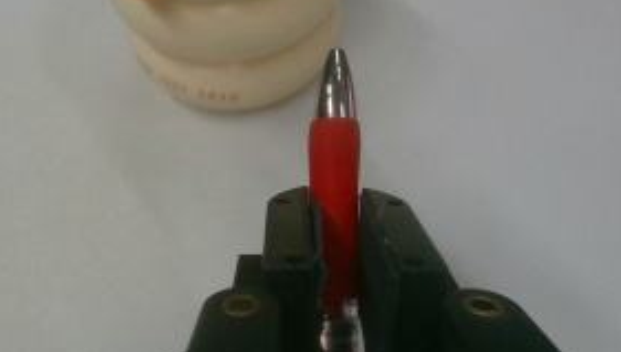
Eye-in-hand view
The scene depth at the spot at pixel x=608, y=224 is 21 centimetres.
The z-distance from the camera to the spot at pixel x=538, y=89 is 24 centimetres.
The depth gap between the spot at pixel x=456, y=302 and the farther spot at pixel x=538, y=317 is 12 centimetres.
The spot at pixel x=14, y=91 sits 24 centimetres from the camera.
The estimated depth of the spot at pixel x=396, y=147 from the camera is 23 centimetres.
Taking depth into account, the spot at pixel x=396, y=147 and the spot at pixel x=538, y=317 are 9 centimetres apart.
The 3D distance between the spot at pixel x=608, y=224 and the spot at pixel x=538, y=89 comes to 7 centimetres.
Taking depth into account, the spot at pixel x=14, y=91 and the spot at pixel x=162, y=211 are 11 centimetres apart.
